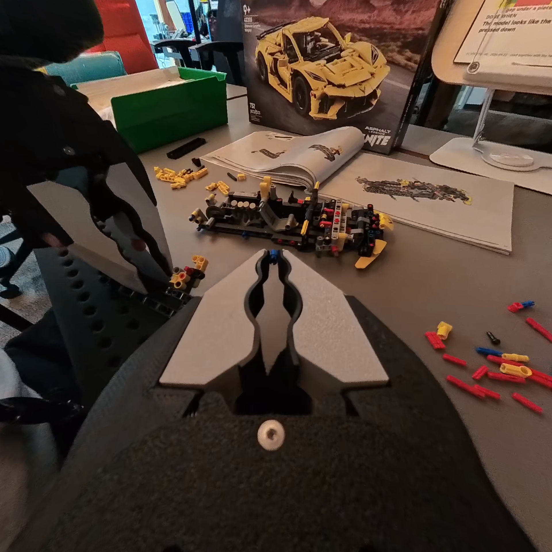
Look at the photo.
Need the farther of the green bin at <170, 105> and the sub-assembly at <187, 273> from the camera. In this photo, of the green bin at <170, 105> and the sub-assembly at <187, 273>, the more distant one is the green bin.
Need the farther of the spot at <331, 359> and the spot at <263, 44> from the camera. In this photo, of the spot at <331, 359> and the spot at <263, 44>, the more distant one is the spot at <263, 44>.
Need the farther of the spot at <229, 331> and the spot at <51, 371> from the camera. In this photo, of the spot at <229, 331> and the spot at <51, 371>, the more distant one is the spot at <51, 371>.
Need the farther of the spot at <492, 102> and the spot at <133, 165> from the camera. In this photo, of the spot at <492, 102> and the spot at <133, 165>, the more distant one is the spot at <492, 102>.
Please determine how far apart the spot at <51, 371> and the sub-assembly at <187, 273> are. The sub-assembly at <187, 273> lies at a distance from the spot at <51, 371> of about 20.1 centimeters.
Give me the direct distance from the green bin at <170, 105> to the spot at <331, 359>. The straight-line distance between the green bin at <170, 105> and the spot at <331, 359> is 62.5 centimeters.
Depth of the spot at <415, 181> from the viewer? Seen from the camera, the spot at <415, 181> lies at a depth of 38.2 centimeters.
